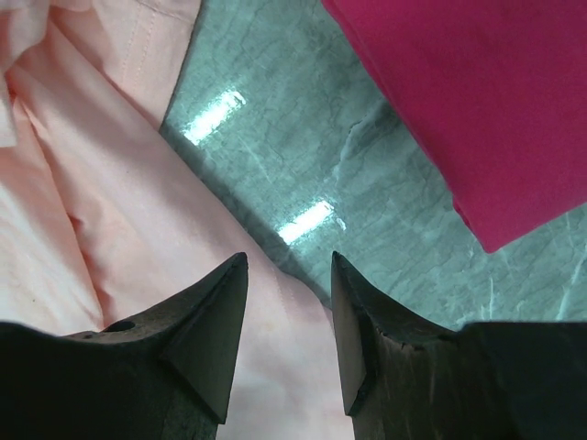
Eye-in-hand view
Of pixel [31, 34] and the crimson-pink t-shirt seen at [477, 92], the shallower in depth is the crimson-pink t-shirt seen at [477, 92].
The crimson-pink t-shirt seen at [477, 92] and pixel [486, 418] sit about 5.4 inches from each other.
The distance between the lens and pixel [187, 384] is 3.0 inches.
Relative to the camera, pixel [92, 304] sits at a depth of 10.0 inches.
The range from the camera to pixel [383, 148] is 7.6 inches.
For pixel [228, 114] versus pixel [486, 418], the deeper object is pixel [228, 114].
